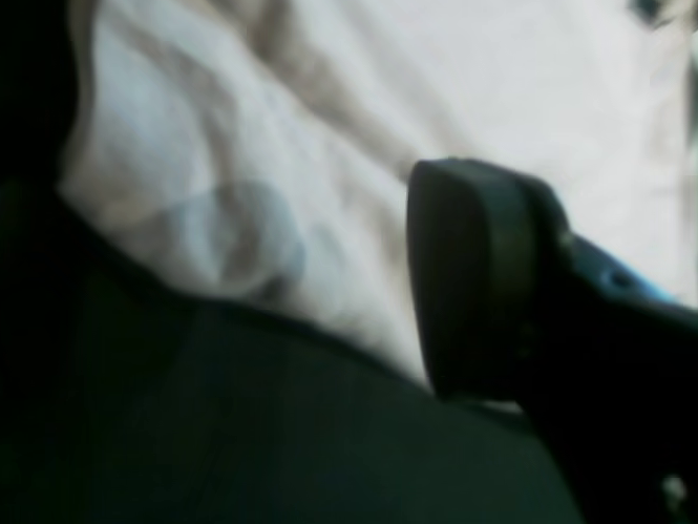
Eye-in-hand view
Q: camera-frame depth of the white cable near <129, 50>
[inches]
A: white cable not found
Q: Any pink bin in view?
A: no
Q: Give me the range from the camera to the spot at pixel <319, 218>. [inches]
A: 6.3
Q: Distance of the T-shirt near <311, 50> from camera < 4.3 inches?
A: no
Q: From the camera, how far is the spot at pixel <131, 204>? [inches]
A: 4.5
